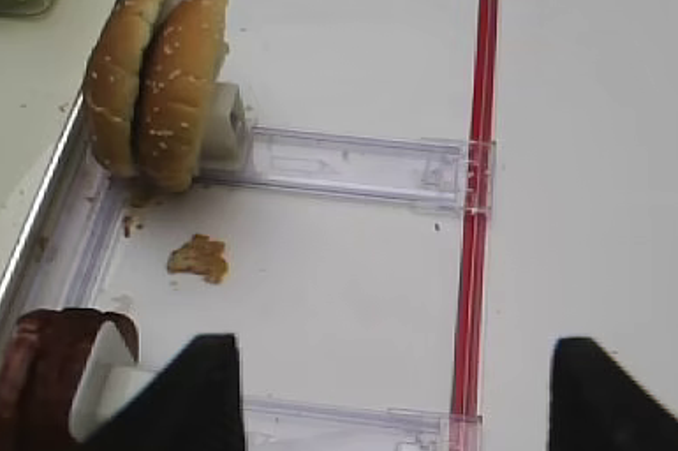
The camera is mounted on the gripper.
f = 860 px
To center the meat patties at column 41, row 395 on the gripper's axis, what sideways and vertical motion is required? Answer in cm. You'd move 11.5 cm left and 10.6 cm down.
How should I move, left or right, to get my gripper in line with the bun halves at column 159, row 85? That's left.
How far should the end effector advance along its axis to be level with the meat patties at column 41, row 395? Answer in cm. 13.2 cm along the approach axis.
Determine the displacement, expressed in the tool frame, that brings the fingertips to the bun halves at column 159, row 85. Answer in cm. Shift 8.9 cm left, 2.4 cm down and 21.2 cm forward.
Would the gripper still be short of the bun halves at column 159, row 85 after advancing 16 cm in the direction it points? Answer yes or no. Yes
